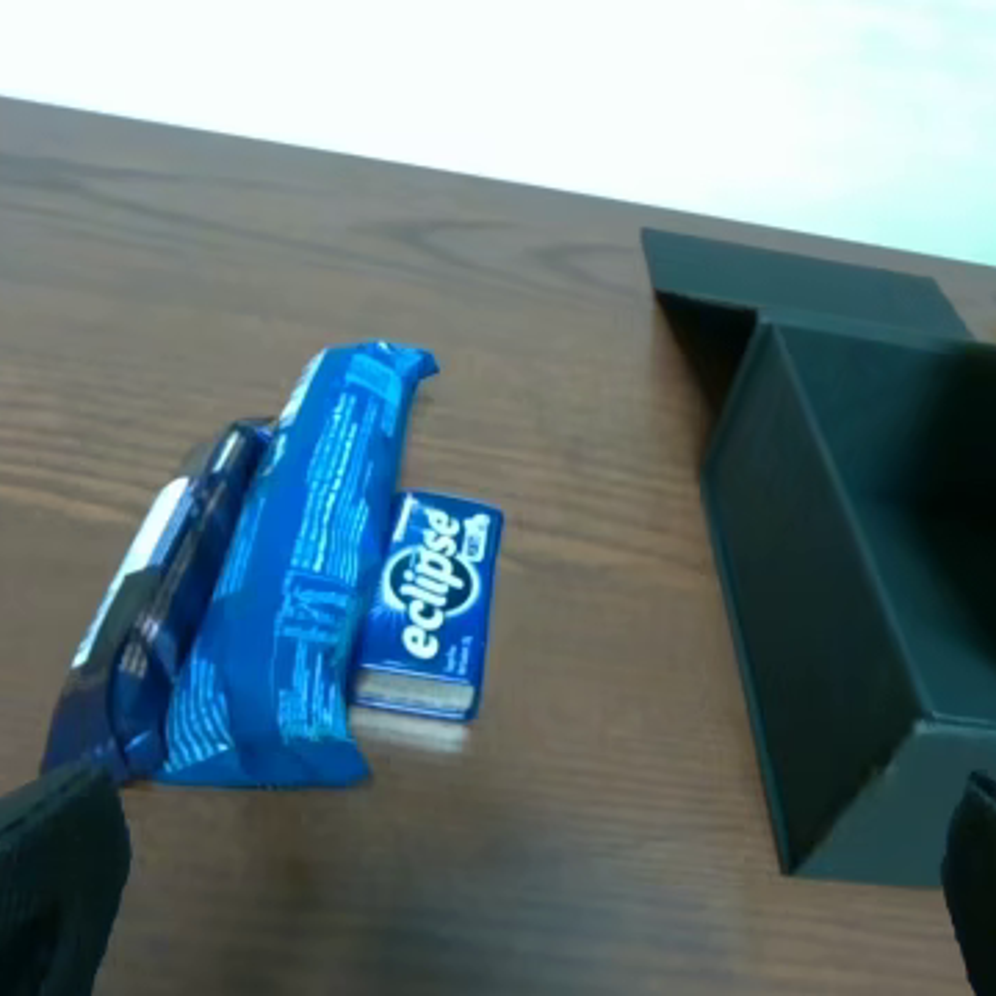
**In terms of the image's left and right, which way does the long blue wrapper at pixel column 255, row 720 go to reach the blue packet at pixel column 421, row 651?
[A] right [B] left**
A

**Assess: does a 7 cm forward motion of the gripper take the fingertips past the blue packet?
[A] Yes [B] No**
B

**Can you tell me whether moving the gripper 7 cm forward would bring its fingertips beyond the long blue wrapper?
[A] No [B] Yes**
A

